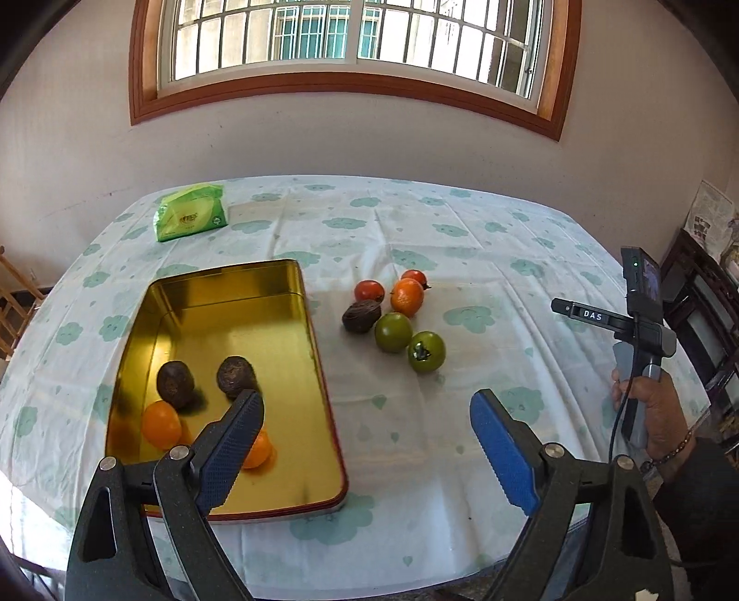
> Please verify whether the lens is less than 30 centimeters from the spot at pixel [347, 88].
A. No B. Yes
A.
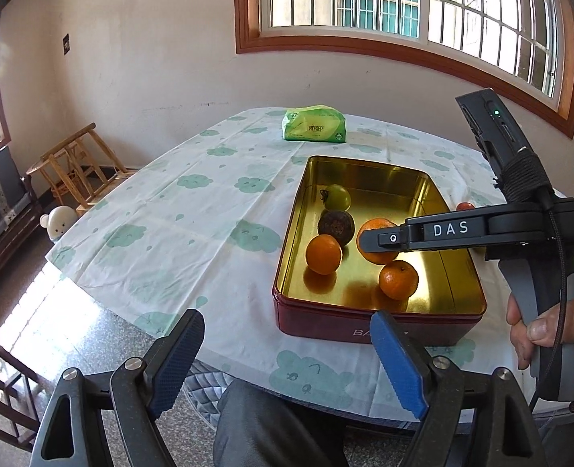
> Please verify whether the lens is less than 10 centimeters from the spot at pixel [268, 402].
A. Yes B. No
B.
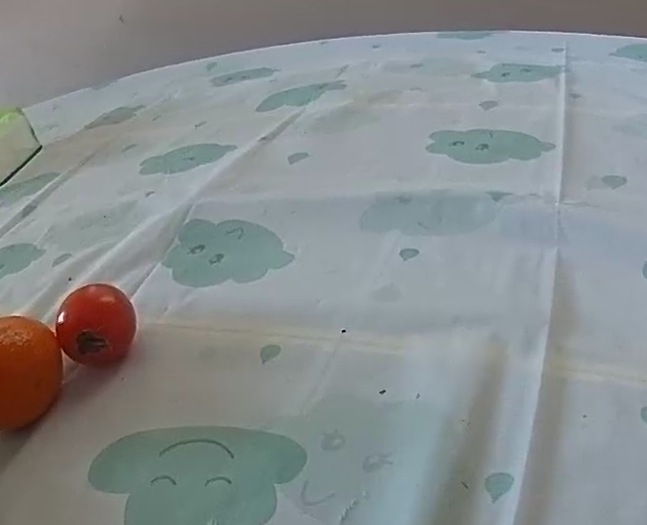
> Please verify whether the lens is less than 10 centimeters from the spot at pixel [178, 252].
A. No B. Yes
A.
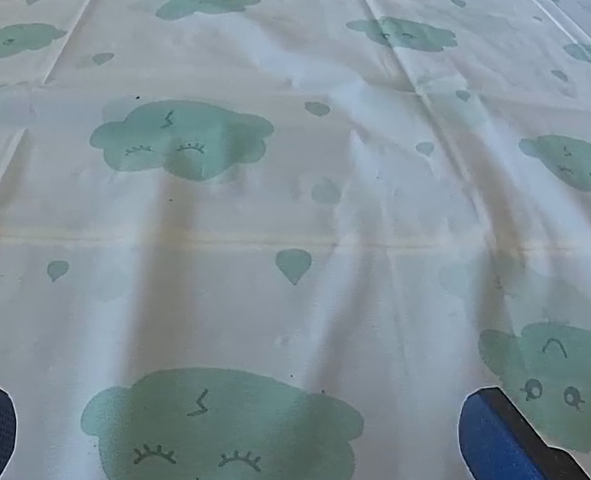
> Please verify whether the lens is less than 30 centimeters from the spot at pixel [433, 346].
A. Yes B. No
A.
